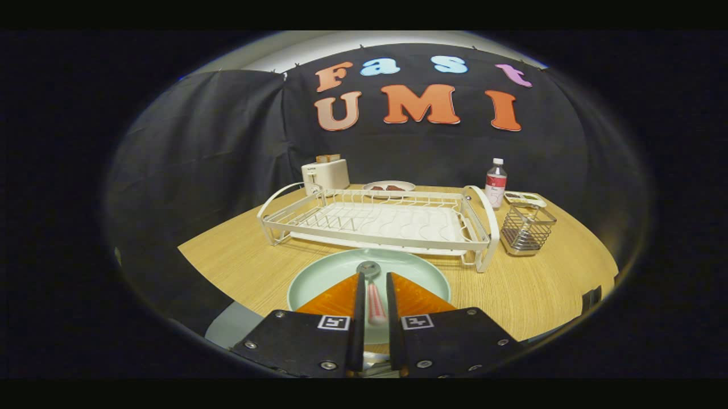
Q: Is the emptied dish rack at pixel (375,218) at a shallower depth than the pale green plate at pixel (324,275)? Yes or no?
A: No.
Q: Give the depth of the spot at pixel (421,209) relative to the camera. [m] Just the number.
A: 0.505
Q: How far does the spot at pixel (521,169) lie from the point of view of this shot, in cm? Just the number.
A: 60.6
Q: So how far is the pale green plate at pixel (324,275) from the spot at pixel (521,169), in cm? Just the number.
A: 89.3
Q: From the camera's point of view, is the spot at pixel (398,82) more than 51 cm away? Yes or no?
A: Yes.
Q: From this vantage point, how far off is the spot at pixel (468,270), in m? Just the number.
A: 0.254
